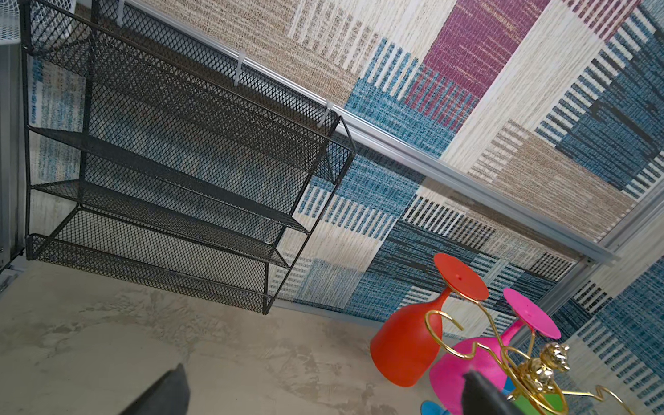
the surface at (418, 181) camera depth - 60.0 cm
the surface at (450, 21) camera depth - 45.6 cm
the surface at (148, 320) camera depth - 46.5 cm
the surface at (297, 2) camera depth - 40.9 cm
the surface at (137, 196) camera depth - 47.9 cm
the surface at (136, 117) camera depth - 43.6 cm
